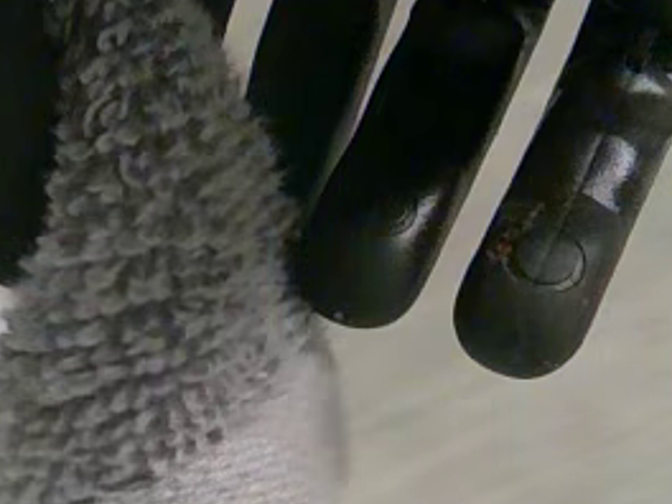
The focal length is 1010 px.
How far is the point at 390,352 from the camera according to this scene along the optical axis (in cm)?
58.6

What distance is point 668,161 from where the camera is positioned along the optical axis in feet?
1.894

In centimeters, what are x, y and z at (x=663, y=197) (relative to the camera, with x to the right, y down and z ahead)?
(17.6, -2.8, 57.5)

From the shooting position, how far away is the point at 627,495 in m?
0.549

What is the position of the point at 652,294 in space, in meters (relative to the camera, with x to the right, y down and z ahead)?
(0.170, 0.024, 0.566)

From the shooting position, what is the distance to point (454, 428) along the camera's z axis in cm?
57.2

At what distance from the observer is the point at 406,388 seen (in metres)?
0.580

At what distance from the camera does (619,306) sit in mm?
568

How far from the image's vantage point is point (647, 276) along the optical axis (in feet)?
1.865

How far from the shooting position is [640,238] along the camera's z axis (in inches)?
22.56

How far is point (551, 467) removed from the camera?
559mm
